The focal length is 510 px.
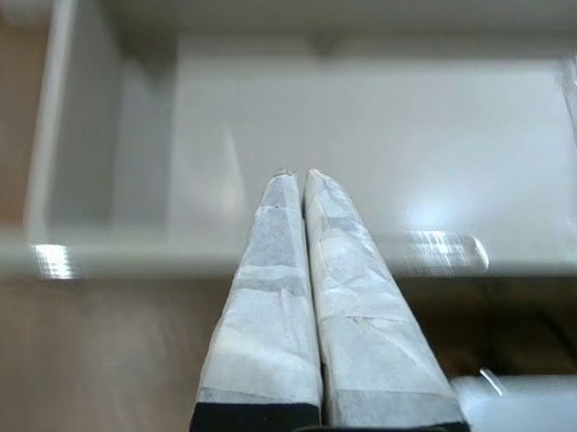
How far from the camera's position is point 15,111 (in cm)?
101.3

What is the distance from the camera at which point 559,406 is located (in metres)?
0.633

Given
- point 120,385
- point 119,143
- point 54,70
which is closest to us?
point 54,70

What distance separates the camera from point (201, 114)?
0.576 m

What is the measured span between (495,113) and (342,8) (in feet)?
0.685

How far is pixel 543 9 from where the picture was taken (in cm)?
55.4

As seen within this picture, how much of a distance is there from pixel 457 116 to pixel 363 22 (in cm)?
15.0

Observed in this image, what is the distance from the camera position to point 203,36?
59.0cm

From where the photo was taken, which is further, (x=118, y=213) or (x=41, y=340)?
(x=41, y=340)

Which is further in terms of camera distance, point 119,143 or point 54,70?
point 119,143

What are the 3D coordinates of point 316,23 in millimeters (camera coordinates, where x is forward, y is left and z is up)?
(571, -31, 216)

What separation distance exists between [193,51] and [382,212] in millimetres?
290

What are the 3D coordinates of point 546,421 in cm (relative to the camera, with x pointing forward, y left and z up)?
(62.8, -30.9, -24.8)

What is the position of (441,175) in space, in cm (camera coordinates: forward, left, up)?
(56.2, -16.5, 4.4)

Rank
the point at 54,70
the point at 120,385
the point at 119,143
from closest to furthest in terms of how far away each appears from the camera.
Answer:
the point at 54,70
the point at 119,143
the point at 120,385

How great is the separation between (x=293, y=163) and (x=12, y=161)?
2.294 ft

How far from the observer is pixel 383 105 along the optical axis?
58.4 cm

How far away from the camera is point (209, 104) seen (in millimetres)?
579

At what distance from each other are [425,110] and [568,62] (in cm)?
17.4

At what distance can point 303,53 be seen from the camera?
0.598 metres

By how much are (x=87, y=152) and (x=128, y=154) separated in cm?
9.1

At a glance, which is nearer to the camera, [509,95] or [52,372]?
[509,95]

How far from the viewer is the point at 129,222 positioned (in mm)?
538
